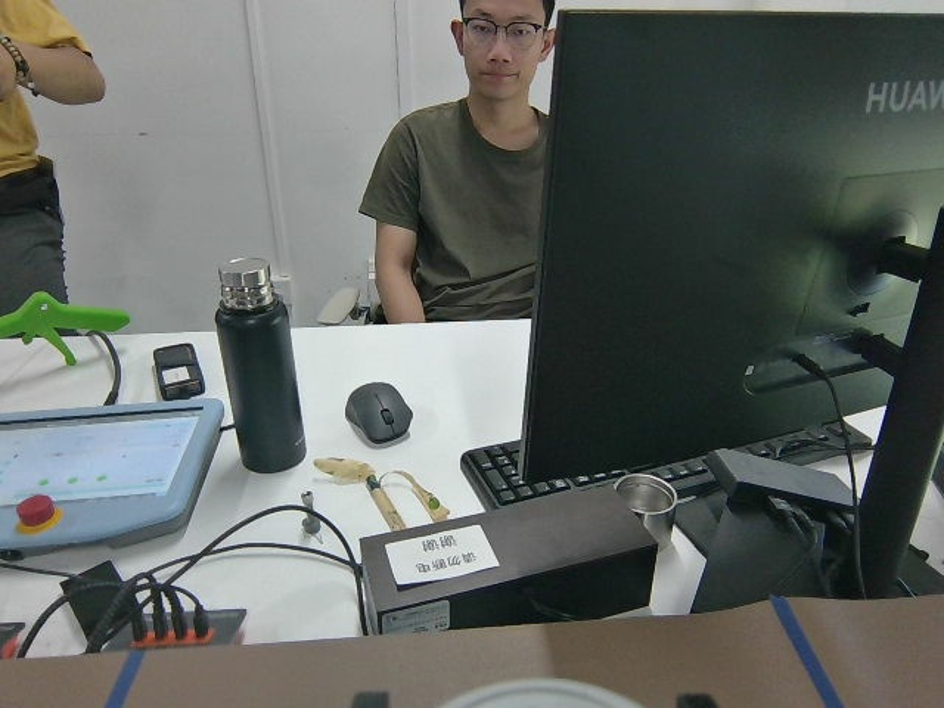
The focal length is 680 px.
To slide the dark bottle at pixel [254, 332] horizontally in the image until it touches the cup at pixel [651, 497], which way does the dark bottle at pixel [254, 332] move, left or right? Answer in JSON.
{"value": "right"}

If the arm on the image's right takes whichever of the two is further right, which does it take, the cup at pixel [651, 497] or the dark bottle at pixel [254, 332]? Answer in JSON.
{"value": "the cup"}

In top-left-origin pixel coordinates, would checking whether the y of the black monitor at pixel [739, 158] is below the y of the dark bottle at pixel [254, 332] numerically return true? Answer in JSON.
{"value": "yes"}

